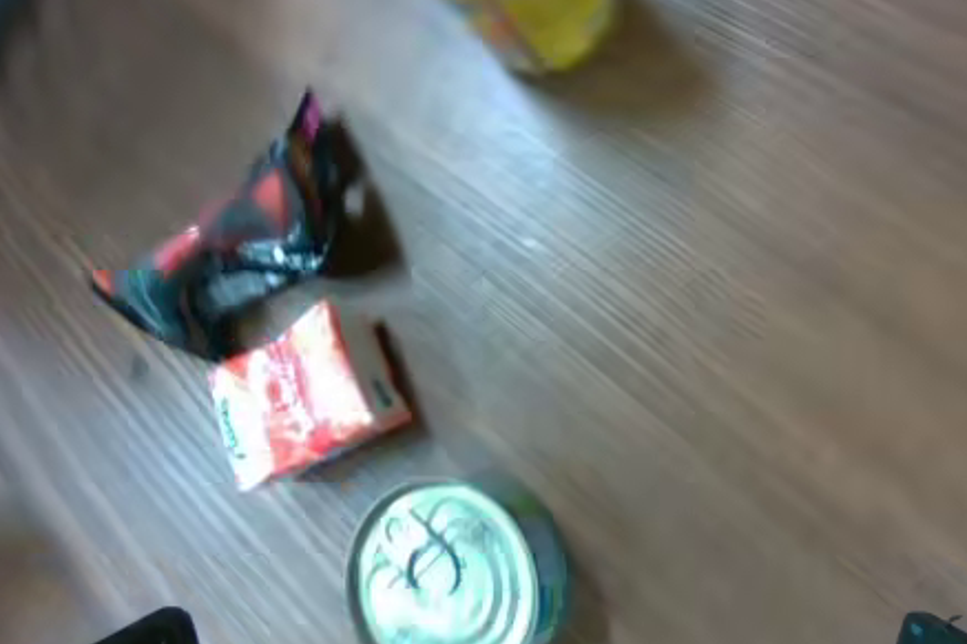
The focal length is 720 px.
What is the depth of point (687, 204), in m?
0.260
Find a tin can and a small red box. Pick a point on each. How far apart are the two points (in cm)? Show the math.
Tin can: pixel (454, 585), depth ≈ 24.2 cm
Small red box: pixel (299, 397), depth ≈ 27.6 cm
Gap across the image ≈ 9.0 cm
Depth gap = 27.6 − 24.2 = 3.4 cm
Distance = √(gap across the image² + depth gap²) = √(9.0² + 3.4²) = 9.6 cm
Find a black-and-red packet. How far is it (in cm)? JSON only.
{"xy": [244, 240], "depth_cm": 29.6}
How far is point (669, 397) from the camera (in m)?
0.257
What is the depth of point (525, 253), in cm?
28.1
